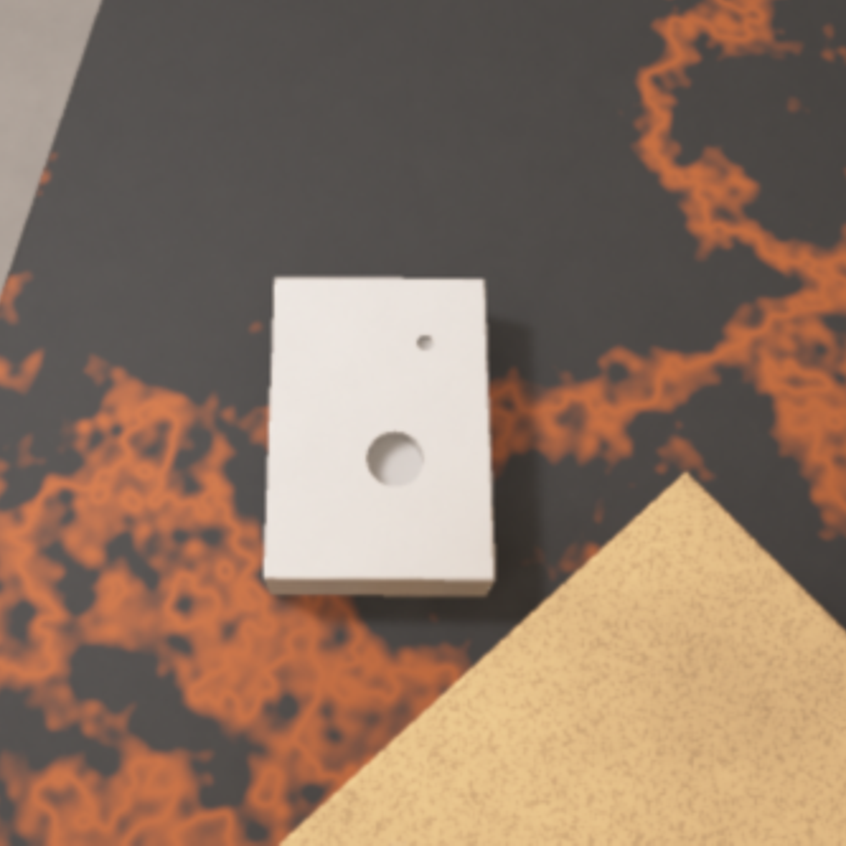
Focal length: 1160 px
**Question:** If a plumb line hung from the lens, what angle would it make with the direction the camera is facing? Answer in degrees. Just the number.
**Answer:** 18

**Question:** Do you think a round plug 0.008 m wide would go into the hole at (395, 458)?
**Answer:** Yes

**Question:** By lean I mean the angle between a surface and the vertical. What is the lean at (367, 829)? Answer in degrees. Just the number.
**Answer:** 90

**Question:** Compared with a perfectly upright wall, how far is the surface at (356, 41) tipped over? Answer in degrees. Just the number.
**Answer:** 90

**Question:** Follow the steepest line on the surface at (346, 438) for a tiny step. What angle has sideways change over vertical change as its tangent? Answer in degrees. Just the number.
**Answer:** 90

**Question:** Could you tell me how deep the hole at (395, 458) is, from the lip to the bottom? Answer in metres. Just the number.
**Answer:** 0.007

